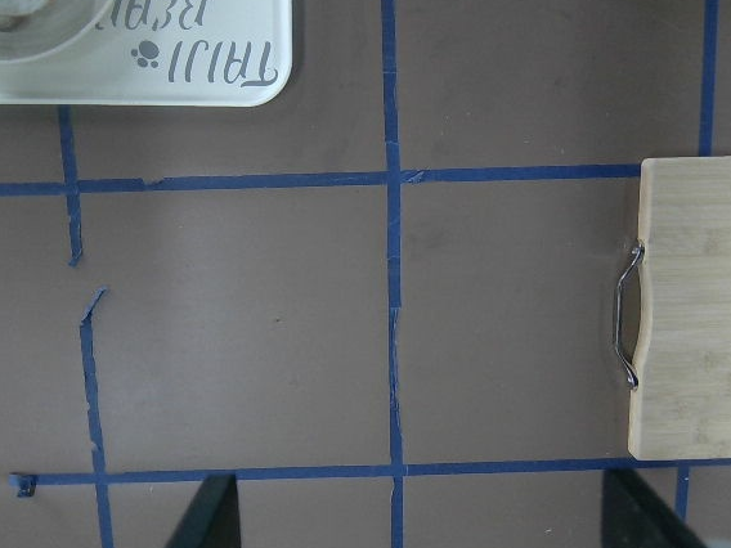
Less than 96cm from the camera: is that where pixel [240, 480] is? Yes
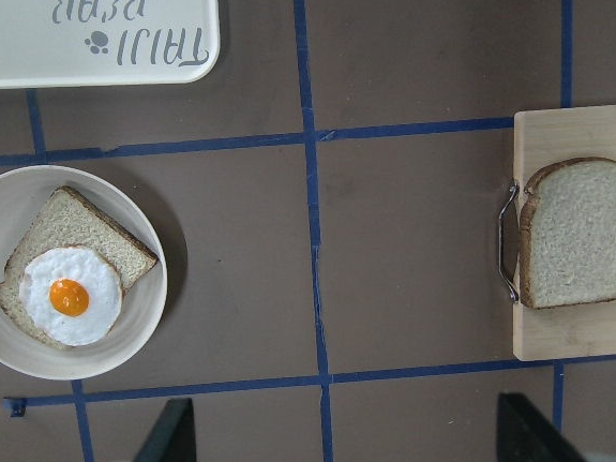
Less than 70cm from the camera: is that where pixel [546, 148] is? Yes
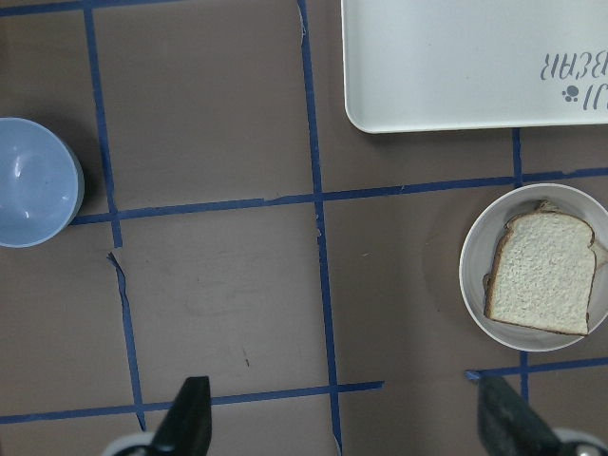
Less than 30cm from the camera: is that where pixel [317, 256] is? No
